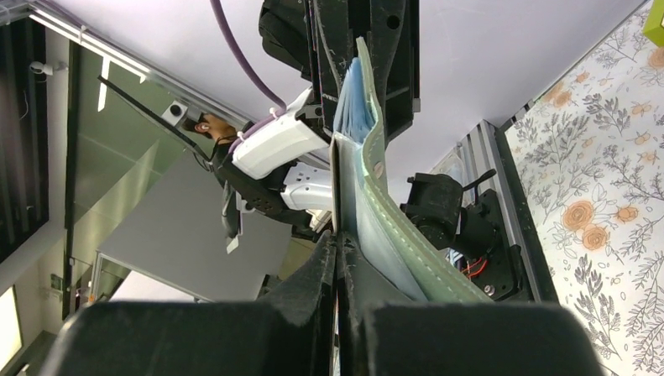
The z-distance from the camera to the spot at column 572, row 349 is 1.2 in.
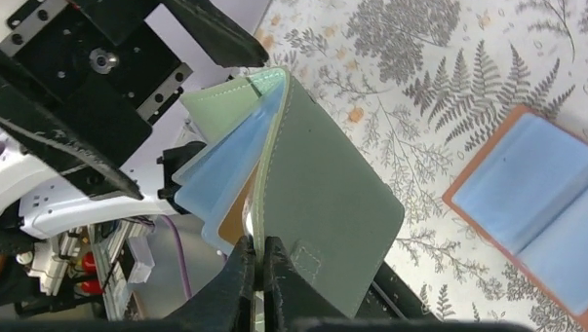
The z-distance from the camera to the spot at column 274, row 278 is 3.9 in.
